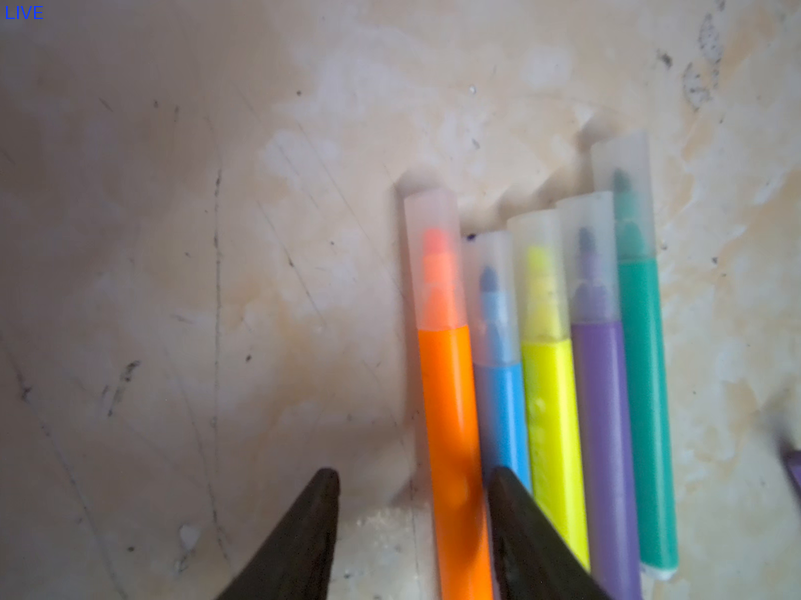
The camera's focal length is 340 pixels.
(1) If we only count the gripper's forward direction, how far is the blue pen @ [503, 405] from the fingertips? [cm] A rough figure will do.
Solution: 1 cm.
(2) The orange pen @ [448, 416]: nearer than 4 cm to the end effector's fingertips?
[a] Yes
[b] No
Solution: a
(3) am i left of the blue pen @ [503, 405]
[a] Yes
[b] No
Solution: a
